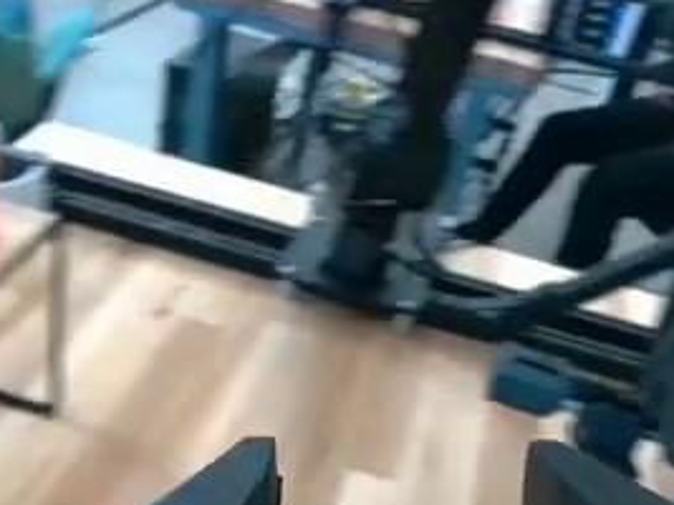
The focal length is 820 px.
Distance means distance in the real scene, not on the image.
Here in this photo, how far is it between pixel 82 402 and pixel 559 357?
406 millimetres

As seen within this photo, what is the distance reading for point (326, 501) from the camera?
0.521 m

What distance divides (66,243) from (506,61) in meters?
1.149

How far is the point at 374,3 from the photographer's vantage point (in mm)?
1752

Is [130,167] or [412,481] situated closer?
[412,481]

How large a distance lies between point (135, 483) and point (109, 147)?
0.512 m

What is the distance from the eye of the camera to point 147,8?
446.4cm

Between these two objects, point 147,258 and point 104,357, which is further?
point 147,258

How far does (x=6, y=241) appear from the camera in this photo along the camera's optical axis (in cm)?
43.9

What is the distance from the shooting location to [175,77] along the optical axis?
236.8 centimetres

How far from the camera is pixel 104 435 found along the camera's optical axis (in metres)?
0.534

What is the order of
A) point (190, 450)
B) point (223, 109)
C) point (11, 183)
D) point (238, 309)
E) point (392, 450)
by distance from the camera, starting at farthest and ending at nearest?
1. point (223, 109)
2. point (238, 309)
3. point (11, 183)
4. point (392, 450)
5. point (190, 450)

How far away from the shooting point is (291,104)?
2.851 metres

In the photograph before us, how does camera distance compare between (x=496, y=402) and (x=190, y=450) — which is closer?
(x=190, y=450)

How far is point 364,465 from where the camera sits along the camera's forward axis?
0.557 metres

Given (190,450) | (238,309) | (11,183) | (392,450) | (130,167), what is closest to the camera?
(190,450)

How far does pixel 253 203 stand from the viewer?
869 millimetres

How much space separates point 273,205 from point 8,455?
431 mm

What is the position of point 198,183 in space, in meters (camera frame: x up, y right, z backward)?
(0.073, -0.150, -0.896)

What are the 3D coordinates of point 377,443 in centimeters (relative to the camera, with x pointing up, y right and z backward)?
(-13.8, 2.9, -58.2)

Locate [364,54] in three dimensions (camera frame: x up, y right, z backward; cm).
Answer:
(39.5, 5.6, -169.8)

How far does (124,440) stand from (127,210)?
0.304 m

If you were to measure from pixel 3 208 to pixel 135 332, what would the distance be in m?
0.193
